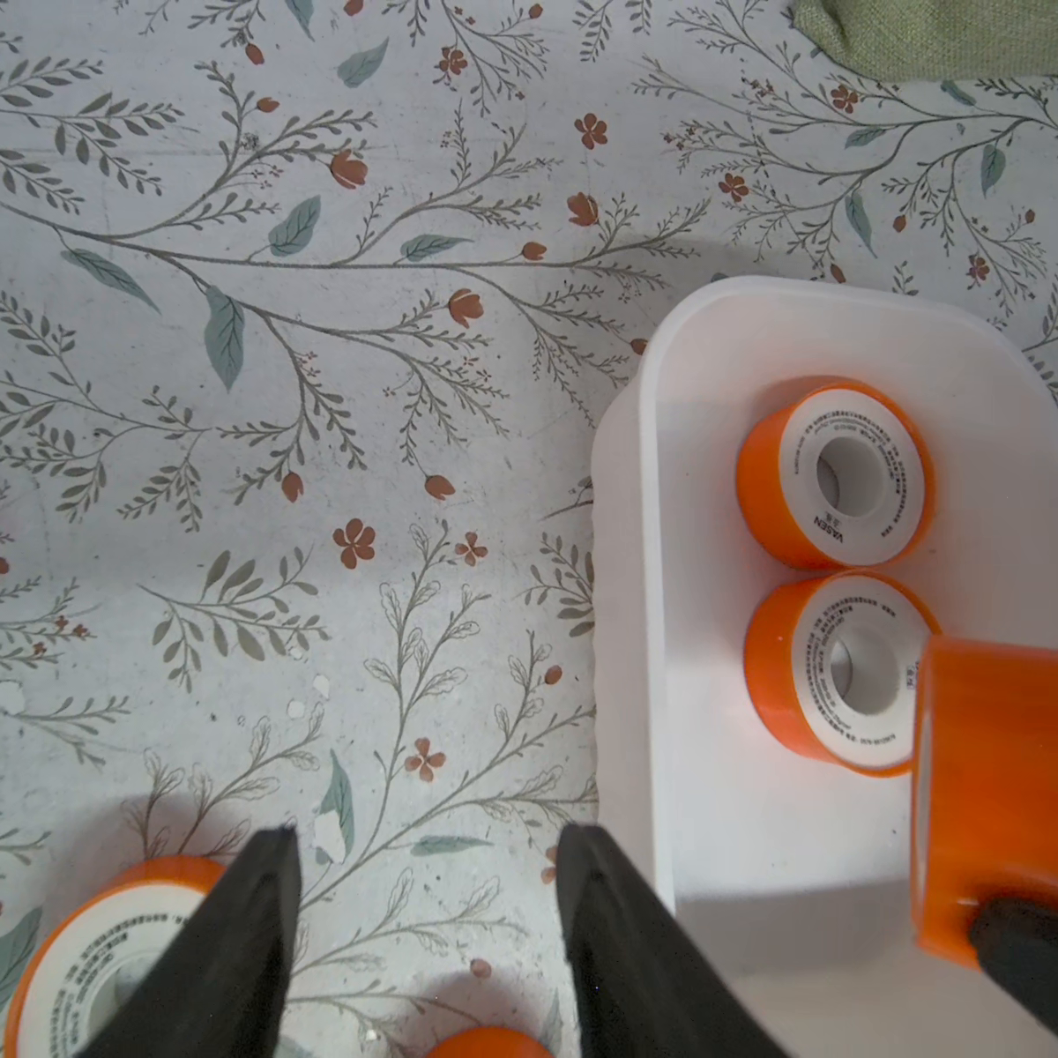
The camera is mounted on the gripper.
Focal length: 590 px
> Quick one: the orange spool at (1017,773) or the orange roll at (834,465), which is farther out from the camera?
The orange roll.
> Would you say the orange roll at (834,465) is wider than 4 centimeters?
Yep.
